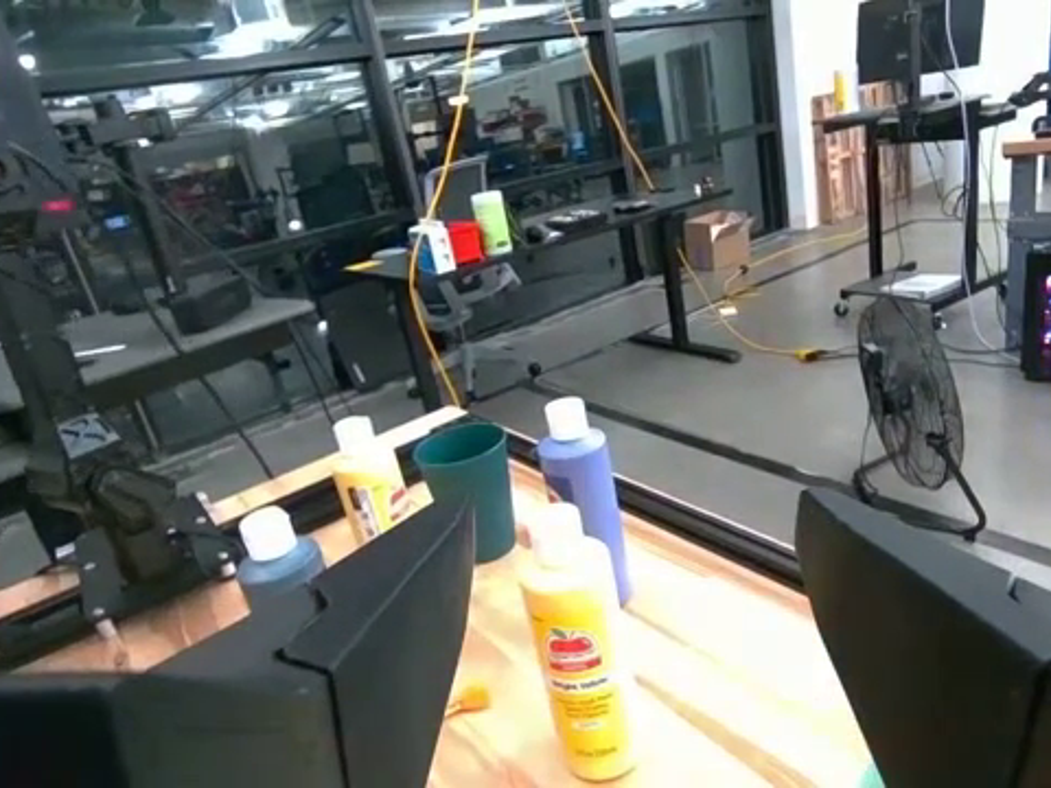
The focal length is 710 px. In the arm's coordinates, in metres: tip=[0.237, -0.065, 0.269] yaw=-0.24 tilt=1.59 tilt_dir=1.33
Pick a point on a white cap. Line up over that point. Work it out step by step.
White cap: pixel (268, 528)
Going straight down, the gripper lands: below the image
Gap right in the image ≈ -0.227 m
Gap up in the image ≈ 0.272 m
Image right, in the arm's axes = (cos(yaw), sin(yaw)) = (cos(-0.24), sin(-0.24)) = (0.971, -0.238)
Image up, in the arm's axes = (-sin(yaw), cos(yaw)) = (0.238, 0.971)
Move = gap right × image right + gap up × image up = -0.227 × (0.971, -0.238) + 0.272 × (0.238, 0.971) = (-0.156, 0.318) m
Goal = tip + move = (0.237, -0.065) + (-0.156, 0.318) = (0.081, 0.253) m
Distance to move = √((-0.156)² + 0.318²) = 0.354 m
Already lined up (within 0.02 m)? 0.354 ≥ 0.02, so no
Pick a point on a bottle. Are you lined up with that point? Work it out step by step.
Bottle: pixel (563, 570)
Going straight down, the gripper lands: below the image
Gap right in the image ≈ -0.052 m
Gap up in the image ≈ 0.214 m
Image right, in the arm's axes = (cos(yaw), sin(yaw)) = (cos(-0.24), sin(-0.24)) = (0.971, -0.238)
Image up, in the arm's axes = (-sin(yaw), cos(yaw)) = (0.238, 0.971)
Move = gap right × image right + gap up × image up = -0.052 × (0.971, -0.238) + 0.214 × (0.238, 0.971) = (0.000, 0.220) m
Goal = tip + move = (0.237, -0.065) + (0.000, 0.220) = (0.237, 0.155) m
Distance to move = √(0.000² + 0.220²) = 0.220 m
Lined up (within 0.02 m)? 0.220 ≥ 0.02, so no
